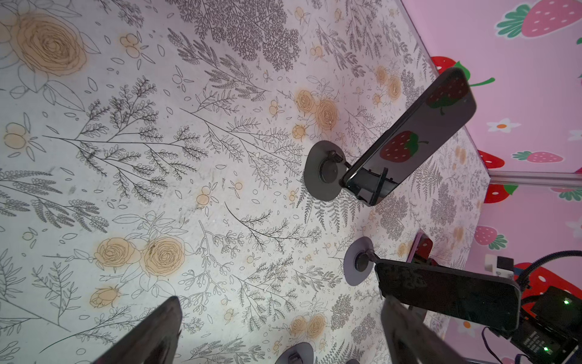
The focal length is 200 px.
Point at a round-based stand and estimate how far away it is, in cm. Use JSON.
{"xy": [358, 266], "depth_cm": 35.4}
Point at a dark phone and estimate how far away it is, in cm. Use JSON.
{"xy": [445, 106], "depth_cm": 20.4}
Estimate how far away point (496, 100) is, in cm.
46.8
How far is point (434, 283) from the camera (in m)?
0.263
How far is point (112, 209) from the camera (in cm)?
18.0
